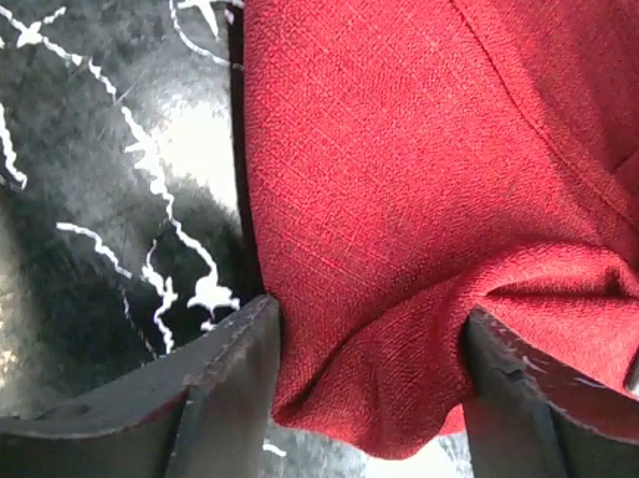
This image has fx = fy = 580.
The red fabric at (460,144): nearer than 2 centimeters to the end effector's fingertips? no
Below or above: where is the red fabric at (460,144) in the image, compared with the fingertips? above
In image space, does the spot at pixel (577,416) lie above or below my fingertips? below
